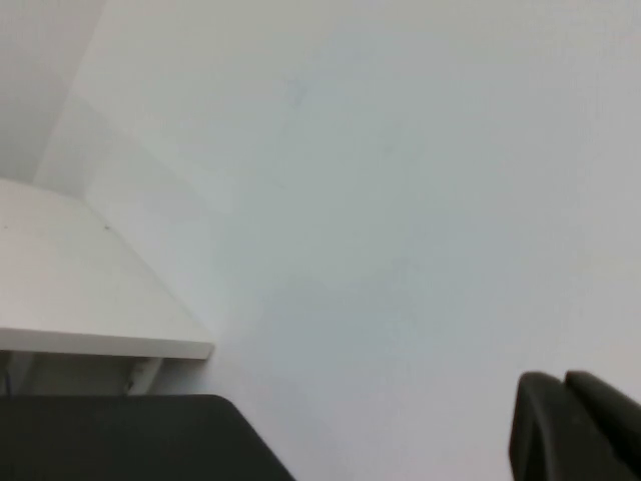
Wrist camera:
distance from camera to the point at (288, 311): 873 millimeters
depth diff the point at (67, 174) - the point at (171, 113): 234 millimeters
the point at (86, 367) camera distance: 986 millimeters
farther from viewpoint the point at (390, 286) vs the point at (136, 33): the point at (136, 33)
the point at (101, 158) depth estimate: 1288 millimeters
